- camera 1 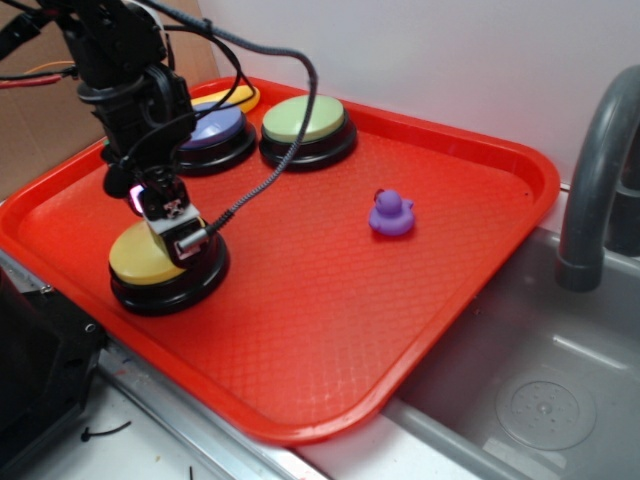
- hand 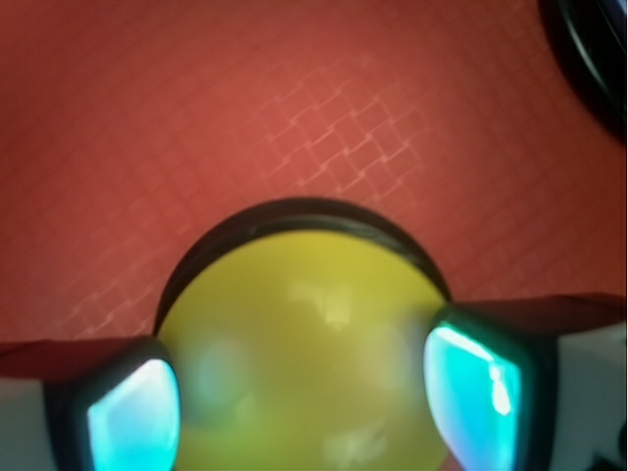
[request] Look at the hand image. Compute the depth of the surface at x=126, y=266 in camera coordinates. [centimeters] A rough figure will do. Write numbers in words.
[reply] Ten centimetres
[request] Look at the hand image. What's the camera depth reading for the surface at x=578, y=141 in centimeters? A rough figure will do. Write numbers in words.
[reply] Ten centimetres
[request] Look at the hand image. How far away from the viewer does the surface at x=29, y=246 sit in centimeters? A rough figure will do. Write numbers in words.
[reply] Ten centimetres
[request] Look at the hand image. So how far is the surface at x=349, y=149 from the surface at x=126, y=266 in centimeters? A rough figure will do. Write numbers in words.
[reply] Eight centimetres
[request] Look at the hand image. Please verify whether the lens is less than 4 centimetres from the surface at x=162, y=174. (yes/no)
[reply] No
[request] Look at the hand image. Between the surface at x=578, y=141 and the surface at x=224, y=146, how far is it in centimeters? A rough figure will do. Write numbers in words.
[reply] Twelve centimetres
